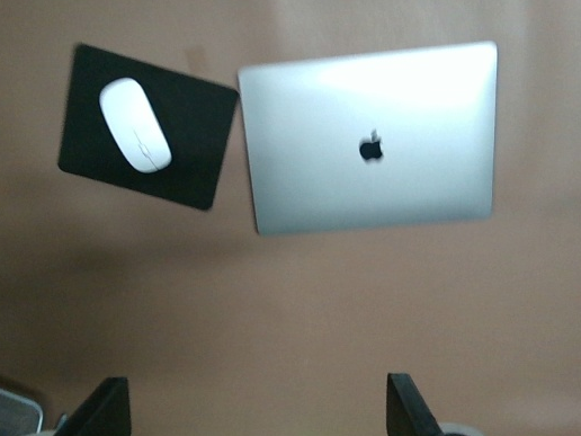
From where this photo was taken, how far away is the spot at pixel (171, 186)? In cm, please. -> 56.5 centimetres
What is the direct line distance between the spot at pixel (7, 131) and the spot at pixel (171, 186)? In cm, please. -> 21.9 centimetres
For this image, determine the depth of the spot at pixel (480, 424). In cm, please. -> 65.8 centimetres
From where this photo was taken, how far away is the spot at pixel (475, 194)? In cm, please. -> 55.1 centimetres
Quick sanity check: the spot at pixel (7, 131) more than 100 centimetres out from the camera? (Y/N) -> N
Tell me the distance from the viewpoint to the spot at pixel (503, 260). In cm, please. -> 58.2 centimetres
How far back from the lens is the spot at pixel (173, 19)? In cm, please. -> 50.8 centimetres
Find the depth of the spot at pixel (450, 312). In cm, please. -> 60.5 centimetres
